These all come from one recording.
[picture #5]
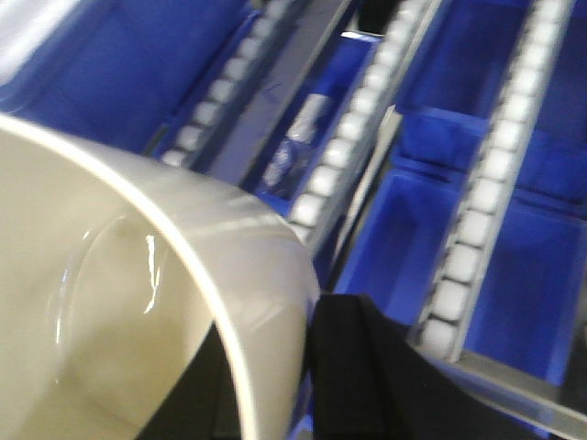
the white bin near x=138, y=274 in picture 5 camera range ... 16.4 centimeters
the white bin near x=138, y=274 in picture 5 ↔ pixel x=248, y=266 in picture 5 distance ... 8.8 centimeters
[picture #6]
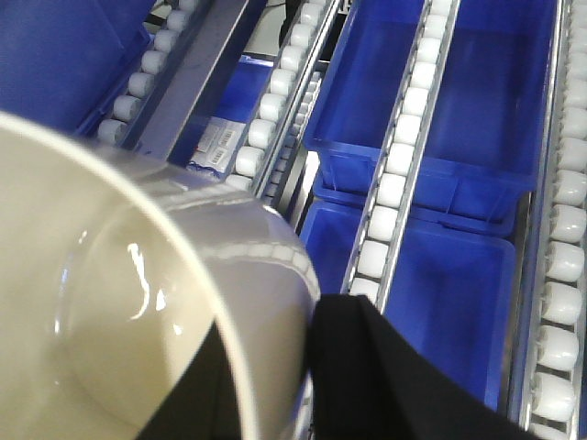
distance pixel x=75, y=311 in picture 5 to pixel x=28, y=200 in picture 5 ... 4.8 centimeters
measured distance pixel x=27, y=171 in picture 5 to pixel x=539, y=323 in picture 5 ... 88.6 centimeters
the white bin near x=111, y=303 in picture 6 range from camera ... 15.7 centimeters
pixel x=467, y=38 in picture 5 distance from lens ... 99.2 centimeters
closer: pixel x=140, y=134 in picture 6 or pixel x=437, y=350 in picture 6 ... pixel x=140, y=134 in picture 6
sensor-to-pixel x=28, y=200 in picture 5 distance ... 13.5 centimeters
